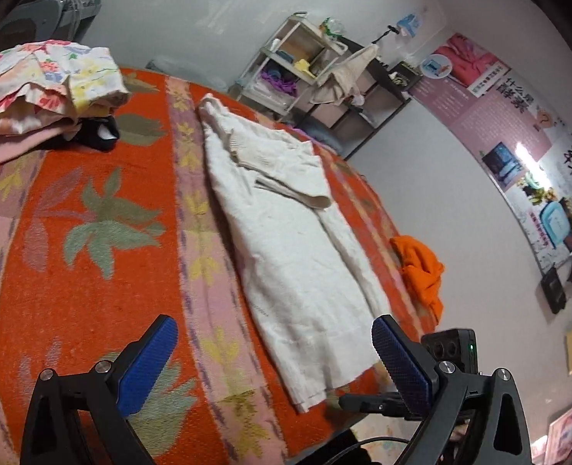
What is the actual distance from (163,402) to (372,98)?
1.934 metres

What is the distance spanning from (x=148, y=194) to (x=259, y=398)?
0.239 m

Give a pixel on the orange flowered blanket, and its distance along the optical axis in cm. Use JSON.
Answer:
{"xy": [85, 216], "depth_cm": 16.2}

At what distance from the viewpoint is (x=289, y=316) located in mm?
249

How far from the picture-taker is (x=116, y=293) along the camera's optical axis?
0.499ft

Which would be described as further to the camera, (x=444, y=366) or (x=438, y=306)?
(x=438, y=306)

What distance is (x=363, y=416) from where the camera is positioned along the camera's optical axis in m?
0.226

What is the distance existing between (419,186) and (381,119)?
0.561 meters

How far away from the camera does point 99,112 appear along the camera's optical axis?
0.585ft

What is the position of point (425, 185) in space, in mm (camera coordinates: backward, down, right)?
(-1229, -290, 838)

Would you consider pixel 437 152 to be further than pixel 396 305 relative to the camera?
Yes

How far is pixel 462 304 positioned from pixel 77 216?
1496mm

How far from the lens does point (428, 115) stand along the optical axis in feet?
3.922

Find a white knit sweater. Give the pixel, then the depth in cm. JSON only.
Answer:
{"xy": [285, 231], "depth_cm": 34.4}

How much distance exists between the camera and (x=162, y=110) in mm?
331

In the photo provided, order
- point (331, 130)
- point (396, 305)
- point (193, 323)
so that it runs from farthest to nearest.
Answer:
point (331, 130), point (396, 305), point (193, 323)

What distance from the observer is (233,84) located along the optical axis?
1120 millimetres

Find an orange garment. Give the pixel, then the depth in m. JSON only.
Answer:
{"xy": [420, 270], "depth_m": 0.564}

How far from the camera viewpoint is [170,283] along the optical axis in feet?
0.629

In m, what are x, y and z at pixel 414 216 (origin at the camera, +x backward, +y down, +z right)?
(-1.272, -0.102, 0.770)
